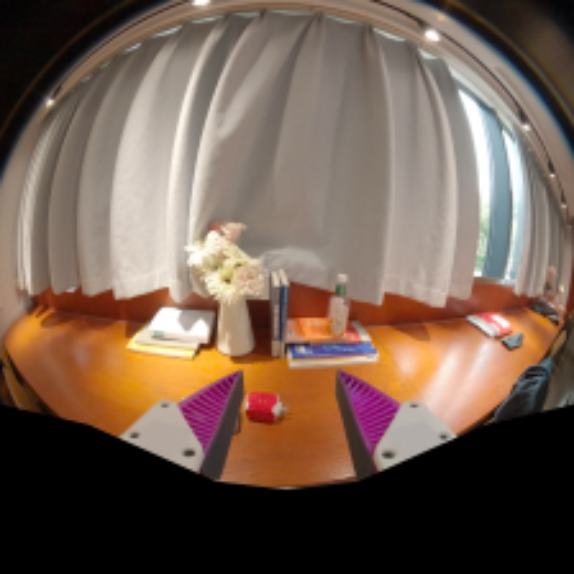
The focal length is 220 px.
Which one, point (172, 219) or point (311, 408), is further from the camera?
point (172, 219)

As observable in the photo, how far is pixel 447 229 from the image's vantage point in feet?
2.010

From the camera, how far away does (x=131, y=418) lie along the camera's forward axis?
1.193 ft

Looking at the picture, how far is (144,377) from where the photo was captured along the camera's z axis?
514mm

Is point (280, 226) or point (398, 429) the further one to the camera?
point (280, 226)

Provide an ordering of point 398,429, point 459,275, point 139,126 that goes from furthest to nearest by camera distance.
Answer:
1. point 459,275
2. point 139,126
3. point 398,429

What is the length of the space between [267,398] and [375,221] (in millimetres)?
574

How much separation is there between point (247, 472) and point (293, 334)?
1.543 feet

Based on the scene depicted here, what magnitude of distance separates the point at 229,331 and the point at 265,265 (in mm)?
247

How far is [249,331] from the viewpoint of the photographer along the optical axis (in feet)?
2.277

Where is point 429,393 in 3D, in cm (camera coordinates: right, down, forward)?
(40.8, 30.8, 49.1)

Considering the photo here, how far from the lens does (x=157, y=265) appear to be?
0.700 meters

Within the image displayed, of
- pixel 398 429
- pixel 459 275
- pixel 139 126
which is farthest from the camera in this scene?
pixel 459 275

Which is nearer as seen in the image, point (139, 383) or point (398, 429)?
point (398, 429)

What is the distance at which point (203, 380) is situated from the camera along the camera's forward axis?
0.555 m

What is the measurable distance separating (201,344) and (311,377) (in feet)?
1.279

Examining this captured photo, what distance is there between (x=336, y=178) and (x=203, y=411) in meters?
0.761

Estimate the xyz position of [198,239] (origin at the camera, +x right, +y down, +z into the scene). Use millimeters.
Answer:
(-248, -131, 583)

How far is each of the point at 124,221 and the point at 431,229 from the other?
104.4 cm

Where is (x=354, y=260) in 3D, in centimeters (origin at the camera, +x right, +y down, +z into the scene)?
(22.0, -8.6, 70.8)

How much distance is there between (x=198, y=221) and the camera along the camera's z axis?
0.561 meters

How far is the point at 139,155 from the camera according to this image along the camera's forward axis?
50.9 cm

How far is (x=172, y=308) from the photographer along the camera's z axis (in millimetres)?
771
